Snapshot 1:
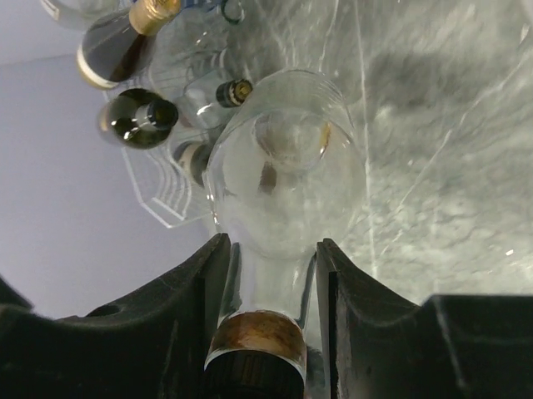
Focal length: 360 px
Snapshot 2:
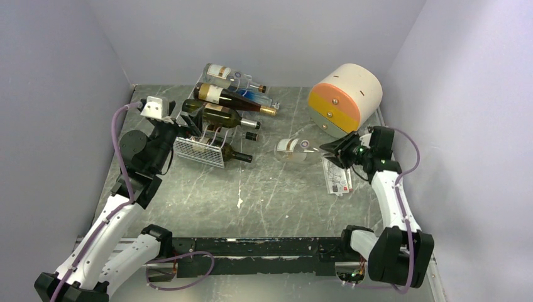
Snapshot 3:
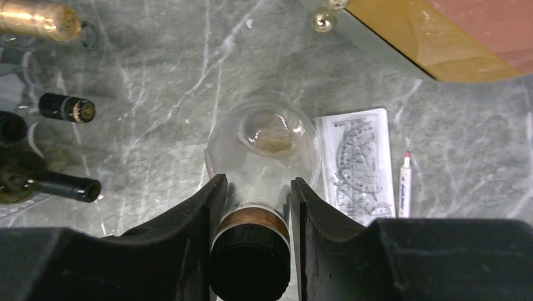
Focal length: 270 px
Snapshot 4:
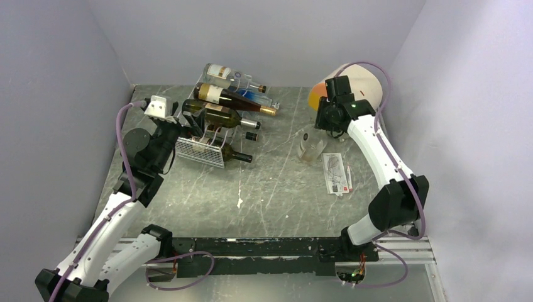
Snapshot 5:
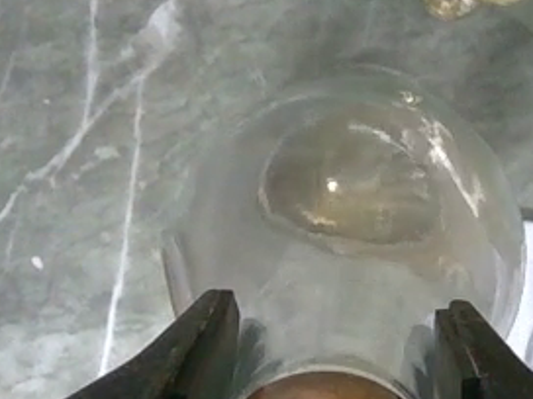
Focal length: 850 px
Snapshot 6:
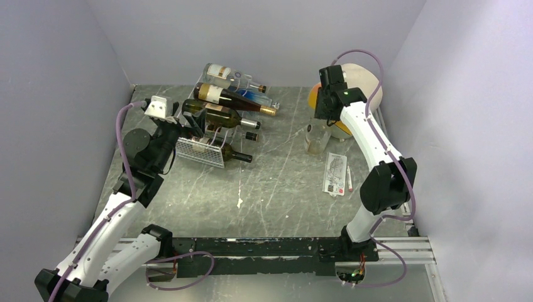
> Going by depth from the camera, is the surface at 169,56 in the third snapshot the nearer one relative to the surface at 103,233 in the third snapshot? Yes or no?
Yes
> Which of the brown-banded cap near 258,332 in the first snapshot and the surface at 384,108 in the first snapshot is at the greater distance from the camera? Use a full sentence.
Checking the brown-banded cap near 258,332 in the first snapshot against the surface at 384,108 in the first snapshot, the farther from the camera turns out to be the surface at 384,108 in the first snapshot.
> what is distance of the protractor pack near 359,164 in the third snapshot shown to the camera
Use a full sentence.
The camera is separated from the protractor pack near 359,164 in the third snapshot shown by 33.2 centimetres.
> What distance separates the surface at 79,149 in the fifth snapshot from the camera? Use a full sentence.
From the lens, the surface at 79,149 in the fifth snapshot is about 34.9 centimetres away.
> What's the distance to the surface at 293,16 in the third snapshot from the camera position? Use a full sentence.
Along the camera's viewing axis, the surface at 293,16 in the third snapshot is 30.6 centimetres out.
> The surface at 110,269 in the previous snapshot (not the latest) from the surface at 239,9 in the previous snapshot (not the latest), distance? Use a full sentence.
Between the surface at 110,269 in the previous snapshot (not the latest) and the surface at 239,9 in the previous snapshot (not the latest), the distance is 11.7 centimetres.
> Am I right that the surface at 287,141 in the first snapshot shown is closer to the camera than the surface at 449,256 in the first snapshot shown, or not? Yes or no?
Yes
